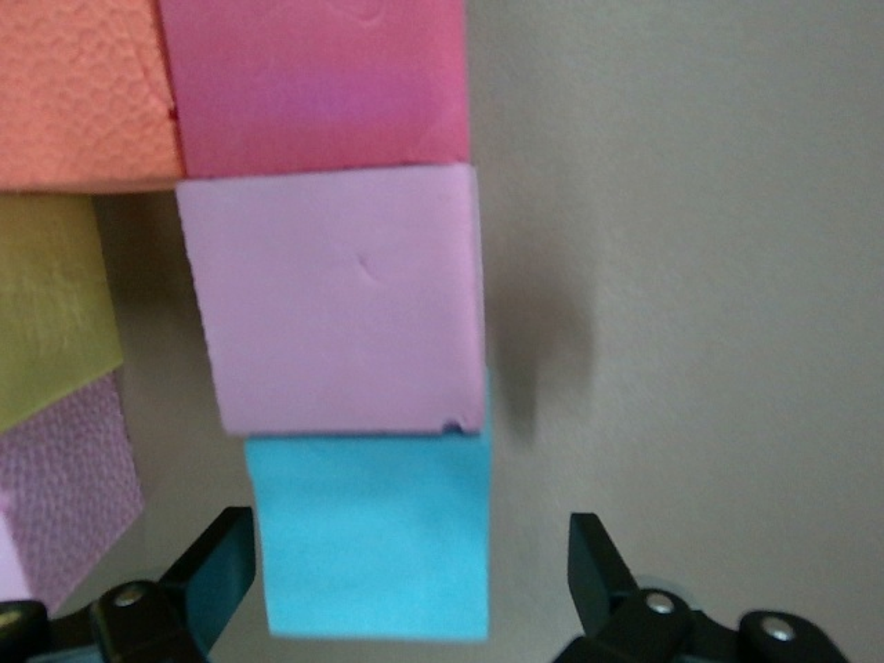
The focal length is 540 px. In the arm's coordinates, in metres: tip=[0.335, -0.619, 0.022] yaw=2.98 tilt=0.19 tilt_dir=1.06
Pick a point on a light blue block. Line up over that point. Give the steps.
Light blue block: at (373, 539)
Going straight down, the gripper lands at: (412, 539)
Error right in the image ≈ -0.006 m
Error up in the image ≈ 0.018 m
Image right, in the arm's axes = (cos(yaw), sin(yaw)) = (cos(2.98), sin(2.98)) = (-0.987, 0.161)
Image up, in the arm's axes = (-sin(yaw), cos(yaw)) = (-0.161, -0.987)
Move = error right × image right + error up × image up = -0.006 × (-0.987, 0.161) + 0.018 × (-0.161, -0.987) = (0.003, -0.019) m
Target = tip + move = (0.335, -0.619) + (0.003, -0.019) = (0.338, -0.638) m
Length of the move = √(0.003² + (-0.019)²) = 0.019 m
Already lined up (within 0.02 m)? 0.019 < 0.02, so yes
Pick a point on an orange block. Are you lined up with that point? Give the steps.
Orange block: at (83, 90)
Going straight down, the gripper lands at: (412, 539)
Error right in the image ≈ -0.058 m
Error up in the image ≈ 0.124 m
Image right, in the arm's axes = (cos(yaw), sin(yaw)) = (cos(2.98), sin(2.98)) = (-0.987, 0.161)
Image up, in the arm's axes = (-sin(yaw), cos(yaw)) = (-0.161, -0.987)
Move = error right × image right + error up × image up = -0.058 × (-0.987, 0.161) + 0.124 × (-0.161, -0.987) = (0.037, -0.132) m
Target = tip + move = (0.335, -0.619) + (0.037, -0.132) = (0.372, -0.751) m
Length of the move = √(0.037² + (-0.132)²) = 0.137 m
Lined up (within 0.02 m)? 0.137 ≥ 0.02, so no
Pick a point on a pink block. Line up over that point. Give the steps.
Pink block: at (339, 311)
Going straight down, the gripper lands at: (412, 539)
Error right in the image ≈ -0.010 m
Error up in the image ≈ 0.077 m
Image right, in the arm's axes = (cos(yaw), sin(yaw)) = (cos(2.98), sin(2.98)) = (-0.987, 0.161)
Image up, in the arm's axes = (-sin(yaw), cos(yaw)) = (-0.161, -0.987)
Move = error right × image right + error up × image up = -0.010 × (-0.987, 0.161) + 0.077 × (-0.161, -0.987) = (-0.003, -0.078) m
Target = tip + move = (0.335, -0.619) + (-0.003, -0.078) = (0.332, -0.697) m
Length of the move = √((-0.003)² + (-0.078)²) = 0.078 m
Already lined up (within 0.02 m)? 0.078 ≥ 0.02, so no
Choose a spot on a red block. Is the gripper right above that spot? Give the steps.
Red block: at (311, 83)
Going straight down, the gripper lands at: (412, 539)
Error right in the image ≈ -0.011 m
Error up in the image ≈ 0.124 m
Image right, in the arm's axes = (cos(yaw), sin(yaw)) = (cos(2.98), sin(2.98)) = (-0.987, 0.161)
Image up, in the arm's axes = (-sin(yaw), cos(yaw)) = (-0.161, -0.987)
Move = error right × image right + error up × image up = -0.011 × (-0.987, 0.161) + 0.124 × (-0.161, -0.987) = (-0.009, -0.124) m
Target = tip + move = (0.335, -0.619) + (-0.009, -0.124) = (0.326, -0.743) m
Length of the move = √((-0.009)² + (-0.124)²) = 0.124 m
Lined up (within 0.02 m)? 0.124 ≥ 0.02, so no
